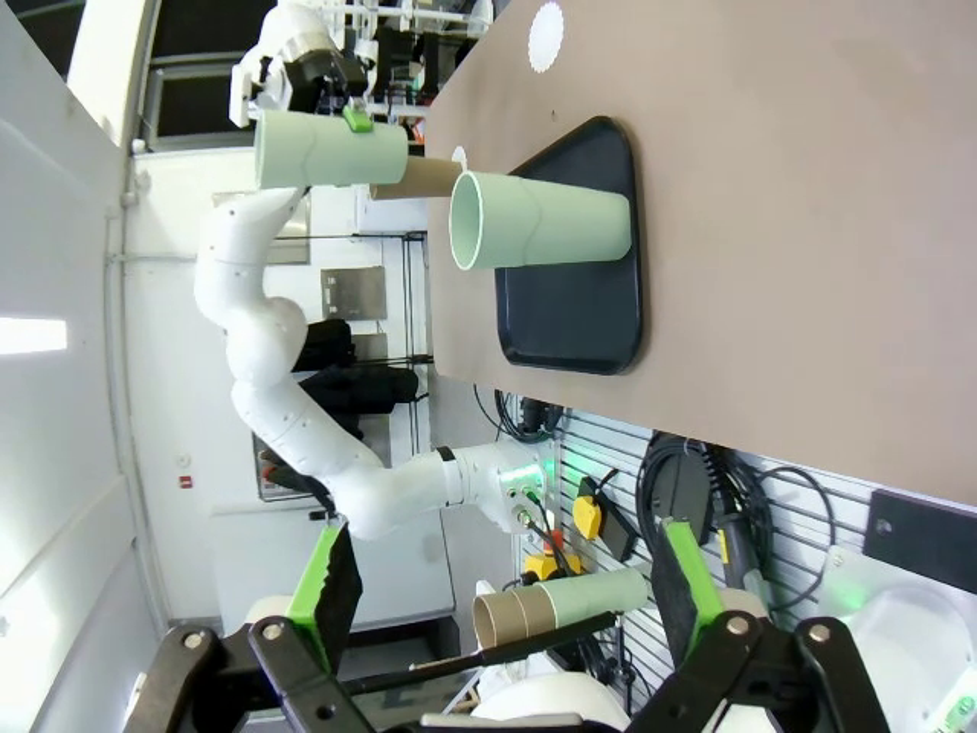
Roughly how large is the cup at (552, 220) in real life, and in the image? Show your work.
True size: about 17.1 cm
Endpoints: (449, 220), (631, 220)
Size in the image = 631 - 449 = 182 px
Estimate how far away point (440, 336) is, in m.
1.136
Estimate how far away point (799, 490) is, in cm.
49.7
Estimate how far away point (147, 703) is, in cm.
7.9
